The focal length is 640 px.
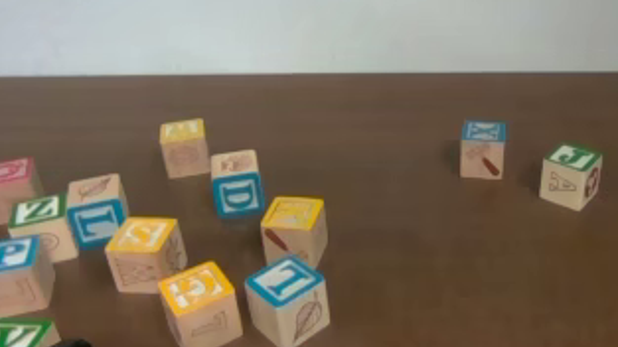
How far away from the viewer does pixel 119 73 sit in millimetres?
676

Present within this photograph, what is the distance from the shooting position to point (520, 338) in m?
0.321

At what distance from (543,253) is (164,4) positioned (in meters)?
0.430

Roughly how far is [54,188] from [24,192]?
4.2 cm

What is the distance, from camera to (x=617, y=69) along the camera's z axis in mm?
587

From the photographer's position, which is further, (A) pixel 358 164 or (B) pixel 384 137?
(B) pixel 384 137

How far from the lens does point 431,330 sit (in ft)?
1.098

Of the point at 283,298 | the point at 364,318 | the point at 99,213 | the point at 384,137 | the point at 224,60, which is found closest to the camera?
the point at 283,298

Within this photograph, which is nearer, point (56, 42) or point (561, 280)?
point (561, 280)

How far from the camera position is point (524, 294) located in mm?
347

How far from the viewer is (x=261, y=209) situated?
1.458 feet

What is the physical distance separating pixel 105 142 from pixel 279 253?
9.25 inches

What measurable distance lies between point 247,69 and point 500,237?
0.346 m

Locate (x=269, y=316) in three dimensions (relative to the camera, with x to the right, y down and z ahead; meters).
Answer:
(-0.018, 0.070, 0.327)

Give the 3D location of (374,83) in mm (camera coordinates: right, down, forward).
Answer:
(64, -86, 608)

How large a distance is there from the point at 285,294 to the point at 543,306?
14.0cm

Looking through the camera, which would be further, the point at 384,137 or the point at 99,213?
the point at 384,137

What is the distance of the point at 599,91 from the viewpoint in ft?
1.820

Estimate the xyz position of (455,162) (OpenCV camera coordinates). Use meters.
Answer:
(0.111, -0.008, 0.474)

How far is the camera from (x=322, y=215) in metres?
0.387

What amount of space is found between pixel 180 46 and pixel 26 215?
28.4 centimetres

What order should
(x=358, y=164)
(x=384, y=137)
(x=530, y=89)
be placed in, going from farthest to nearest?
(x=530, y=89) → (x=384, y=137) → (x=358, y=164)

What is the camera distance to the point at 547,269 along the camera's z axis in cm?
36.3
